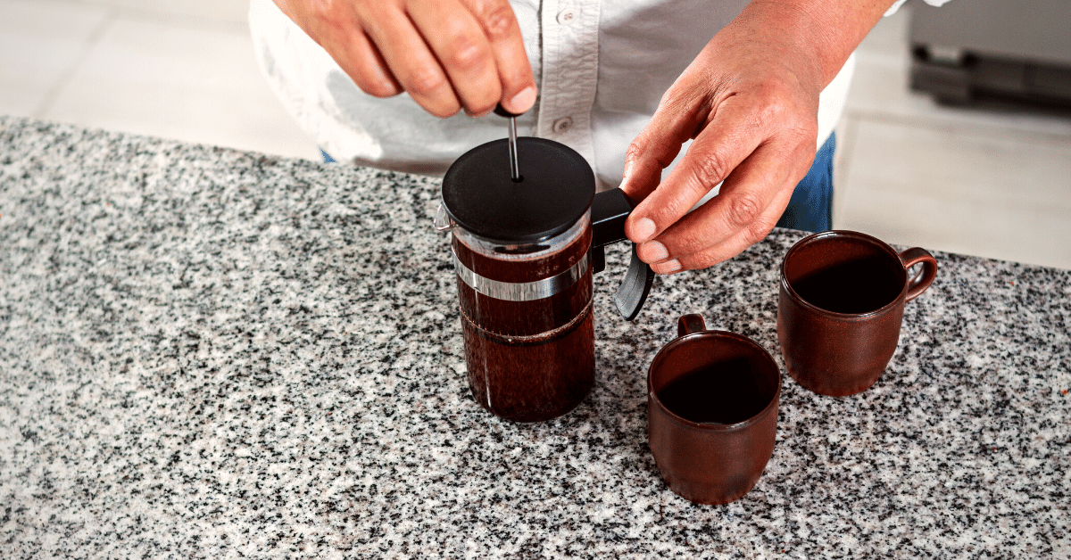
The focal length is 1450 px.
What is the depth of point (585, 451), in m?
1.004
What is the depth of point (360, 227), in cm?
117.5
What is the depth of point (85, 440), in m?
1.032
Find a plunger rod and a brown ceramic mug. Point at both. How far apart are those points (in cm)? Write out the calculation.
Plunger rod: pixel (514, 151), depth ≈ 89.9 cm
Brown ceramic mug: pixel (711, 411), depth ≈ 98.1 cm
Difference in the image plane ≈ 21.4 cm
Depth difference = 98.1 - 89.9 = 8.2 cm
Straight-line distance = sqrt(difference in the image plane^2 + depth difference^2) = sqrt(21.4^2 + 8.2^2) = 22.9 cm
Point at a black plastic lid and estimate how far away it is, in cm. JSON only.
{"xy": [521, 199], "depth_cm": 90.2}
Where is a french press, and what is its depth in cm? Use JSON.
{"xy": [532, 272], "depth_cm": 90.9}
